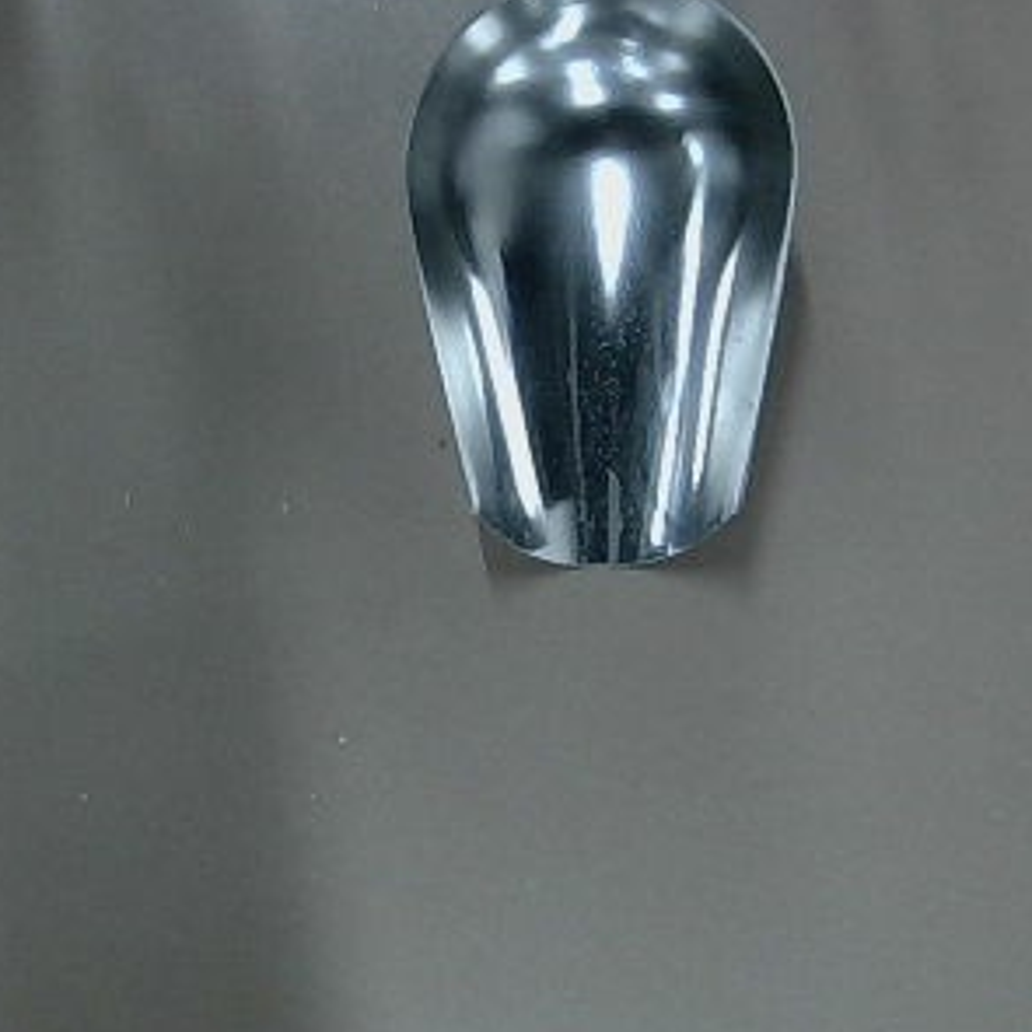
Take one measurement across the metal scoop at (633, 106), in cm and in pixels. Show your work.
Physical span ~ 9.0 cm
Opposite edges: (421, 106), (785, 106)
Apparent span = 785 - 421 = 364 px
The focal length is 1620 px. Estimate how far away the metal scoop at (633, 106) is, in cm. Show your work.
Depth = focal length * physical span / apparent span = 1620 * 9.0 / 364 = 40.1 cm
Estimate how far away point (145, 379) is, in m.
0.443
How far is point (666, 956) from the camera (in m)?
0.414
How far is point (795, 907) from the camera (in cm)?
41.3
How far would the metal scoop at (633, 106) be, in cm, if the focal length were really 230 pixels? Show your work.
Depth = focal length * physical span / apparent span = 230 * 9.0 / 364 = 5.7 cm
